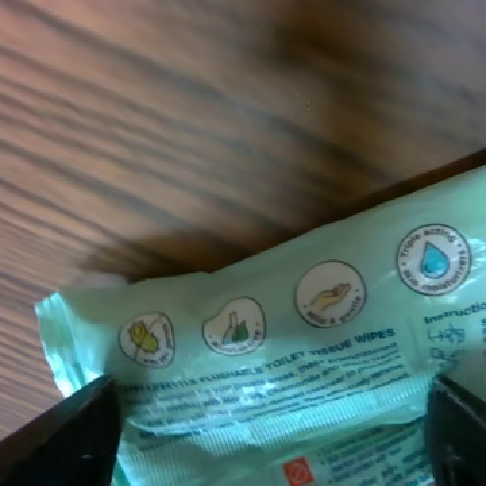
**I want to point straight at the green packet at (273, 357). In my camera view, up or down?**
up

